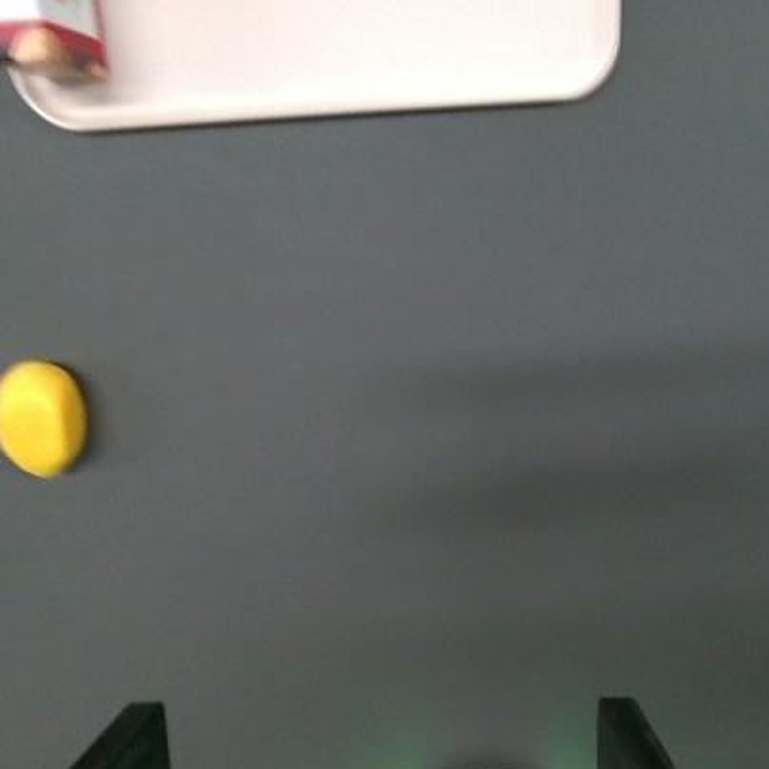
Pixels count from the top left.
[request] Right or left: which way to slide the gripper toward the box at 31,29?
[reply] Left, judging by the image.
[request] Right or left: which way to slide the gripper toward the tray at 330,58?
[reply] Left, judging by the image.
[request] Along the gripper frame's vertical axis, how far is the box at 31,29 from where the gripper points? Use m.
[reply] It's 0.252 meters up.
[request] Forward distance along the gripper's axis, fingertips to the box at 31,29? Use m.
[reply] 0.295 meters.
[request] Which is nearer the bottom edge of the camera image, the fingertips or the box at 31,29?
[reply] The fingertips are closer to the bottom edge than the box at 31,29.
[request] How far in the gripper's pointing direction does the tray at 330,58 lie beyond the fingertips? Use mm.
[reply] 362 millimeters ahead.
